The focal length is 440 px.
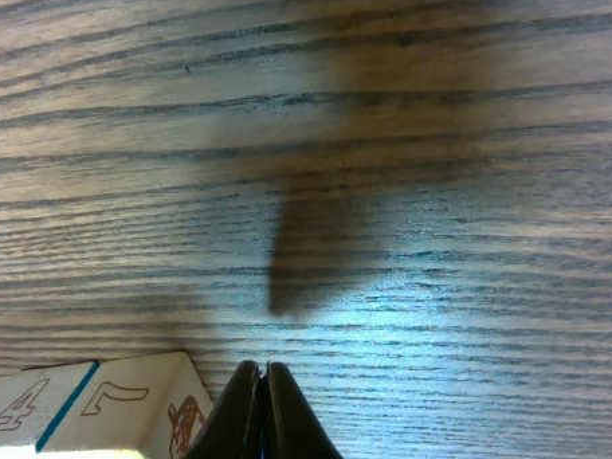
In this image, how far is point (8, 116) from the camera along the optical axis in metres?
0.089

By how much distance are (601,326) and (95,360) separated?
0.127 metres

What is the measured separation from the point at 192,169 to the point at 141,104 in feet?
0.055

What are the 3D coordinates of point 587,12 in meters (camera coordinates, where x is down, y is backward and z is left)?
(-0.034, -0.072, -0.043)

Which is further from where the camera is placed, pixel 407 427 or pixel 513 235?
pixel 407 427

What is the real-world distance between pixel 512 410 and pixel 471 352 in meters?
0.021

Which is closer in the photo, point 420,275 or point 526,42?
point 526,42

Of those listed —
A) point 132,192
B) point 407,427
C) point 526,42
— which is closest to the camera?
point 526,42

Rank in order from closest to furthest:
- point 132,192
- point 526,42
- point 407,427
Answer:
point 526,42 → point 132,192 → point 407,427

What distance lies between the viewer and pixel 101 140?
9.0cm

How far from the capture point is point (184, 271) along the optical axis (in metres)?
0.103

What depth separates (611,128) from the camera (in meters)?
0.079

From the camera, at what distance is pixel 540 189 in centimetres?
8.5

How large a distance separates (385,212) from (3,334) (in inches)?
4.59

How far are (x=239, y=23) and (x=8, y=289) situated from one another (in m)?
0.096

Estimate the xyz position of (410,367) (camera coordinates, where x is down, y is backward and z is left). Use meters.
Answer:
(0.033, -0.109, -0.025)

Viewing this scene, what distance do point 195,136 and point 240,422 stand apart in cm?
5.5

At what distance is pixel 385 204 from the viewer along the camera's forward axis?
0.090 metres

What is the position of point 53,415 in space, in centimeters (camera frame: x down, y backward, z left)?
(4.7, -10.3, 6.4)

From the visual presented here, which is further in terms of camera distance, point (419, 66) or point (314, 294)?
point (314, 294)

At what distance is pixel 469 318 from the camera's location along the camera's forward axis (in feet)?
0.330

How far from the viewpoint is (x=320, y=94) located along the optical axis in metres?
0.081

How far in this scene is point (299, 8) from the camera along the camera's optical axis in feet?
0.247
